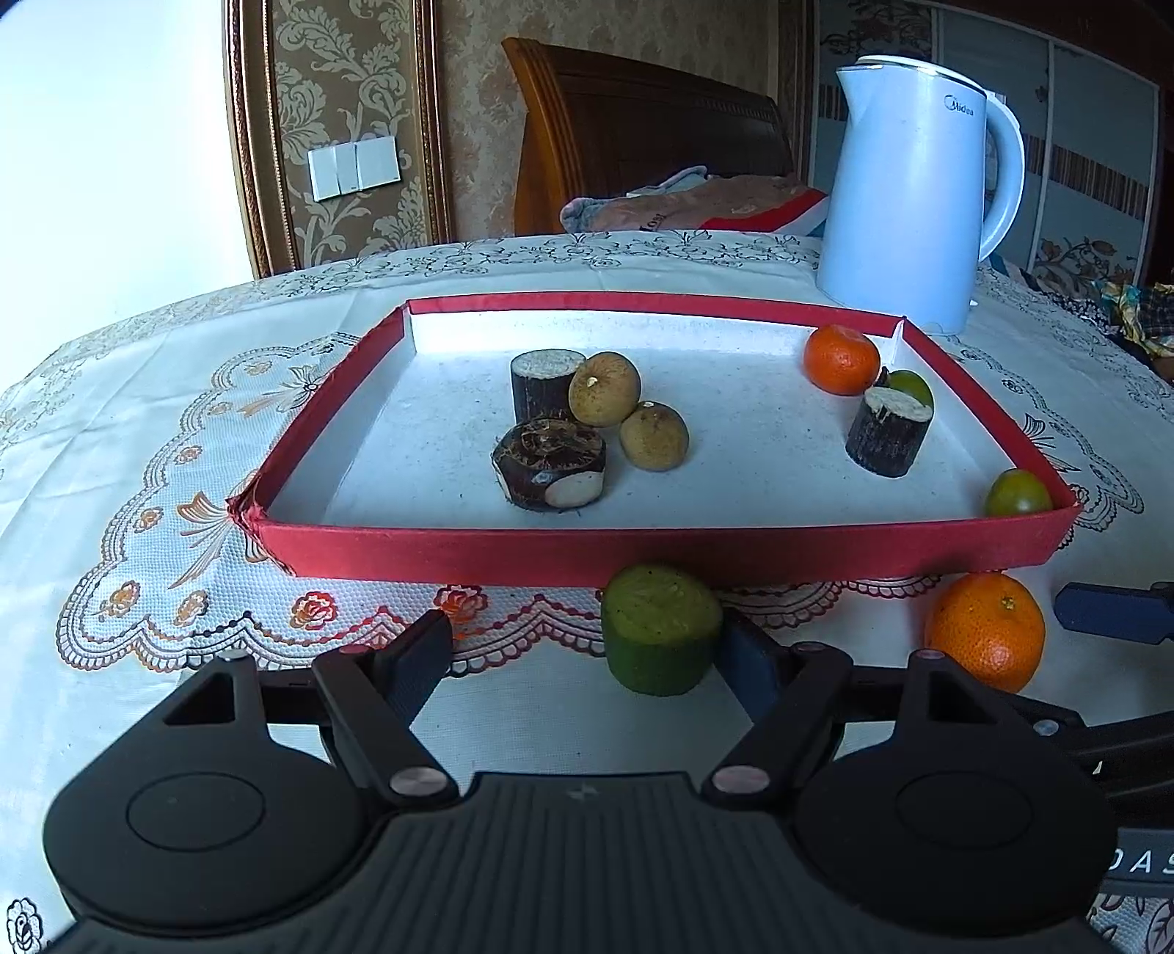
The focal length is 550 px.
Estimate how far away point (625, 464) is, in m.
0.231
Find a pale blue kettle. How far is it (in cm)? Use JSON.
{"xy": [907, 233], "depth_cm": 35.0}
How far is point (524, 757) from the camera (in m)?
0.135
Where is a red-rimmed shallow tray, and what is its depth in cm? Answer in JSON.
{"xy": [376, 485], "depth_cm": 22.3}
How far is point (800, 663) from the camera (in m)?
0.094
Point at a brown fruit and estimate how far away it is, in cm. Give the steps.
Location: (605, 385)
Endpoints: (604, 351), (604, 426)
Apparent size = 426 - 351 = 75 px
True size ≈ 3.0 cm
Depth = focal length * true size / apparent size = 550 * 3.0 / 75 = 22.0 cm
